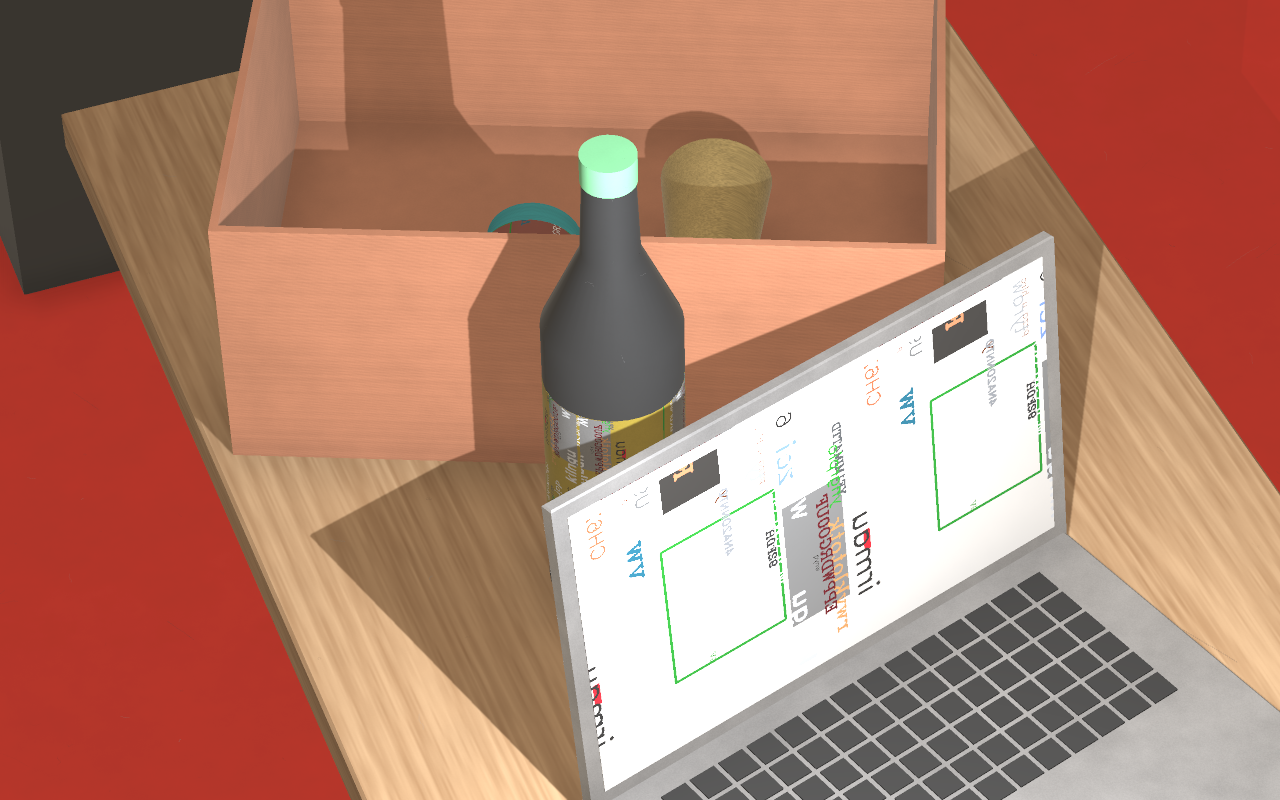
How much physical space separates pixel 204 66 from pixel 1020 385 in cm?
162.5

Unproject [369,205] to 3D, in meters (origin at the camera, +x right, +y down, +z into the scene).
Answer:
(-0.164, -0.118, 2.528)

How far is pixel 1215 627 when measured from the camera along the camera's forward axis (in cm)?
226.8

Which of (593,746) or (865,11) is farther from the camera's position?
(865,11)

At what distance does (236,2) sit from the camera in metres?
3.67

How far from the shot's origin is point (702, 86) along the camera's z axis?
255.1 cm

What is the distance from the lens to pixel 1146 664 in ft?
7.32

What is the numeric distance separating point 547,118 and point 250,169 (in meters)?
0.26

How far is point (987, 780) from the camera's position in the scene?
2174mm

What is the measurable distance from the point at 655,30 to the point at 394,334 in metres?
0.32

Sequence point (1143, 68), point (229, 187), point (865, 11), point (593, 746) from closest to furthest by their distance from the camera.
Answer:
point (593, 746) < point (229, 187) < point (865, 11) < point (1143, 68)

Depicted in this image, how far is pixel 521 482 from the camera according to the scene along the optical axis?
2357mm

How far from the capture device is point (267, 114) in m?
2.44

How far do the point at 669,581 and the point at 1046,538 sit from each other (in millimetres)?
277

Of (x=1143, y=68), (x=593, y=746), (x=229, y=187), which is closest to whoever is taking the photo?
(x=593, y=746)

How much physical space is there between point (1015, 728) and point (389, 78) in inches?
24.68

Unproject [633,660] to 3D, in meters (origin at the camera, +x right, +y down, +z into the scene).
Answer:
(-0.003, 0.133, 2.129)

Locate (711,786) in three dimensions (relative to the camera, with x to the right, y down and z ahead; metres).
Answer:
(0.037, 0.202, 2.173)

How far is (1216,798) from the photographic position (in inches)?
85.19

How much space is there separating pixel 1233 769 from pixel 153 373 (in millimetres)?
1740

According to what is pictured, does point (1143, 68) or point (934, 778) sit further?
point (1143, 68)

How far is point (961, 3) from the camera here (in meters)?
4.11

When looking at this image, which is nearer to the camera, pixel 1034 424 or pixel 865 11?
pixel 1034 424
